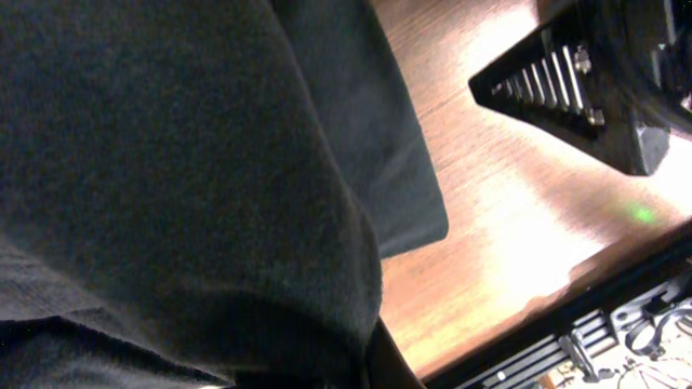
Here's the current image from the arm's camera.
Q: am i right that point 543,366 is further from camera than point 366,116
A: Yes.
Q: Which of these is closer to the viewer: point 651,151 or point 433,297?
A: Point 651,151.
Q: What is the Euclidean distance between point 366,116 and point 651,151?
A: 5.2 in.
Q: Give me the range from the camera to point 607,281.
A: 12.9 in.
Q: From the camera, how far is point 329,42?
A: 7.2 in.
Q: Along the viewing direction, how far away is point 444,278?
A: 11.4 in.
